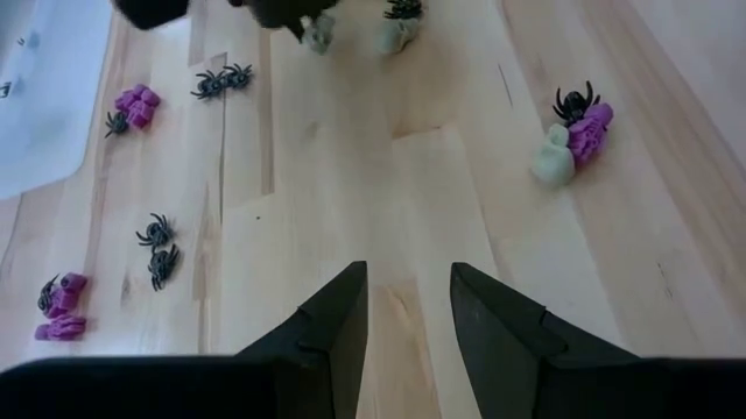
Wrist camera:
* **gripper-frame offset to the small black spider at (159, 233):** 17 centimeters left, then 5 centimeters down, then 16 centimeters forward
